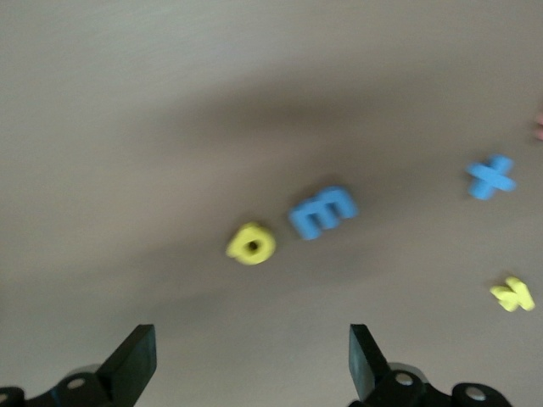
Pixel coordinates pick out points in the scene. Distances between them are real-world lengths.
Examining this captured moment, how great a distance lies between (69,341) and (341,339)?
8.17 inches

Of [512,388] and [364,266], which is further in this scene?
[512,388]

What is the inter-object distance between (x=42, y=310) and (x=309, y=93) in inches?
9.15

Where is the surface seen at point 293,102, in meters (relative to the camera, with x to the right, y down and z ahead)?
(0.011, -0.060, 0.187)

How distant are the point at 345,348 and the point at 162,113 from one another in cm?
22.5

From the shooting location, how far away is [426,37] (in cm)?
17.9

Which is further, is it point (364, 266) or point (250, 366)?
point (250, 366)

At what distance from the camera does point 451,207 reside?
0.224 meters

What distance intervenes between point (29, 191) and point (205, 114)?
0.380 ft

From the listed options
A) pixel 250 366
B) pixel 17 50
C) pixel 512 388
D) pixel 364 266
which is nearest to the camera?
pixel 17 50

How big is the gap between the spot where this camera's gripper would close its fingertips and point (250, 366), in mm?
125

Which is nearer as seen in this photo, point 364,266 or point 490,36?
point 490,36

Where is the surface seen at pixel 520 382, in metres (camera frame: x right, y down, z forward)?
(0.233, 0.166, 0.309)

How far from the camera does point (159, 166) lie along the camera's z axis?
195 millimetres

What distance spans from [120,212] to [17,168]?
0.198ft

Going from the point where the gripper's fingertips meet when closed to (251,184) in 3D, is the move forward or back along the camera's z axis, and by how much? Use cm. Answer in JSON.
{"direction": "forward", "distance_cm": 4.0}

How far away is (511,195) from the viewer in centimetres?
22.5

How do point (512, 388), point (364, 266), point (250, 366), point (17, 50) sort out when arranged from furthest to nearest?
1. point (512, 388)
2. point (250, 366)
3. point (364, 266)
4. point (17, 50)

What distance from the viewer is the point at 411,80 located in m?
0.187

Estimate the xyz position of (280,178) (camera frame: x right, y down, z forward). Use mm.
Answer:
(4, -18, 205)

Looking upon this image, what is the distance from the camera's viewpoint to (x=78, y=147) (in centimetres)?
18.6

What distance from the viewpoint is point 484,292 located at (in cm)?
25.8

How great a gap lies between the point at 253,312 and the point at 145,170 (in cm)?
12.8

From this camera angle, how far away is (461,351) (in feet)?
0.932

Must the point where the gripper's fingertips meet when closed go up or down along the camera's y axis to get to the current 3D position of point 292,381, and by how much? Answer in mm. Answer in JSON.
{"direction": "down", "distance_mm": 87}

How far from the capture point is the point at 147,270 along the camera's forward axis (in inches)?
8.77

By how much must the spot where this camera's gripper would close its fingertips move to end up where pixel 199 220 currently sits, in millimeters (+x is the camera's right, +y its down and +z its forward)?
(-37, -54, 47)
